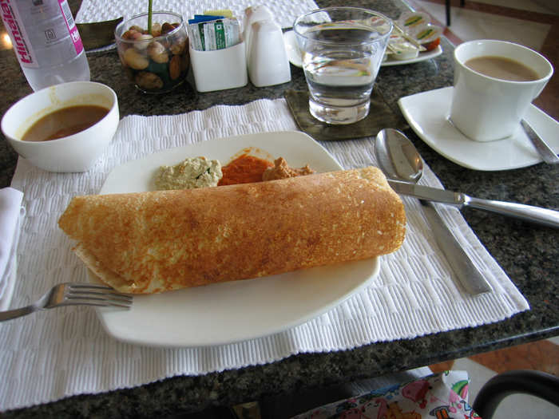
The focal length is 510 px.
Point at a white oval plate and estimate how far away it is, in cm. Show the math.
Pixel: (231, 297)
Opposite edges: (131, 342), (339, 167)
Apparent size = √((339 − 131)² + (342 − 167)²) = 272 px
Actual size ≈ 19.6 cm
Distance = focal length × actual size ÷ apparent size = 510 × 19.6 ÷ 272 = 36.8 cm
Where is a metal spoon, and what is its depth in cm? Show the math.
Pixel: (411, 171)
Opposite edges: (382, 130), (480, 293)
Apparent size = √((480 − 382)² + (293 − 130)²) = 190 px
Actual size ≈ 17.7 cm
Distance = focal length × actual size ÷ apparent size = 510 × 17.7 ÷ 190 = 47.5 cm
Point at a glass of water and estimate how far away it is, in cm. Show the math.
Pixel: (342, 60)
Opposite edges: (336, 123), (346, 7)
Apparent size = √((346 − 336)² + (123 − 7)²) = 116 px
Actual size ≈ 12.2 cm
Distance = focal length × actual size ÷ apparent size = 510 × 12.2 ÷ 116 = 53.6 cm
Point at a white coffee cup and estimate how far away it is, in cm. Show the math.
Pixel: (493, 93)
Opposite edges: (463, 133), (525, 46)
Apparent size = √((525 − 463)² + (133 − 46)²) = 107 px
Actual size ≈ 10.0 cm
Distance = focal length × actual size ÷ apparent size = 510 × 10.0 ÷ 107 = 47.7 cm
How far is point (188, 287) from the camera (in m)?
0.376
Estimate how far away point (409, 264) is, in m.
0.409
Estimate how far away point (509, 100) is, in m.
0.460
